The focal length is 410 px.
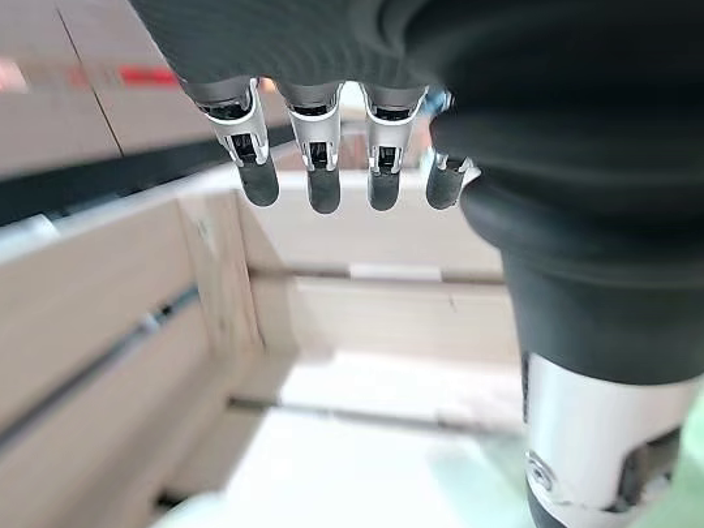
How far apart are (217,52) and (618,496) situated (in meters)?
0.110

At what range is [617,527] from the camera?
3.03 inches

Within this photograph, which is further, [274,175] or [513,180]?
[274,175]

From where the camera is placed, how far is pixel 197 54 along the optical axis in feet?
0.261

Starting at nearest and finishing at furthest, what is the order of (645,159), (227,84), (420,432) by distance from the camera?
(645,159), (227,84), (420,432)

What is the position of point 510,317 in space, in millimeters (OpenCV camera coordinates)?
(117, 40, 295)

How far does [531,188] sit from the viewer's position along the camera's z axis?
5.7 cm

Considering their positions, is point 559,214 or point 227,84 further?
point 227,84

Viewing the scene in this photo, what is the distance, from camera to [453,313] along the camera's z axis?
309mm

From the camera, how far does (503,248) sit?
64 millimetres

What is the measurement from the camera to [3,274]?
0.564 ft

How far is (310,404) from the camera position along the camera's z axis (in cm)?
29.4

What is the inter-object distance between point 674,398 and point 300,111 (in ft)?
0.431

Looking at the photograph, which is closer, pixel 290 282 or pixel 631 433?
pixel 631 433

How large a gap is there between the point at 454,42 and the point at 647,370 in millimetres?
54

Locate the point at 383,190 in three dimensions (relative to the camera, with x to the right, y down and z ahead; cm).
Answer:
(1.4, -3.1, 17.7)

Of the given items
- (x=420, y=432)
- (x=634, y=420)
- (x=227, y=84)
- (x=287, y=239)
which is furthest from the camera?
(x=287, y=239)

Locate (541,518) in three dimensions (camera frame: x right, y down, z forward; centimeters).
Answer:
(4.3, 5.7, 8.7)

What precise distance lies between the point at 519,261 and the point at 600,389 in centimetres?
2.5

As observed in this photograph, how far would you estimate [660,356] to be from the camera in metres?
0.058

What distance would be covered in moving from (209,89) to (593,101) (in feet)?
0.275

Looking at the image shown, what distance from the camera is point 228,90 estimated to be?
0.108 metres

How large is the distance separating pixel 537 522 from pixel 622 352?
0.056 meters
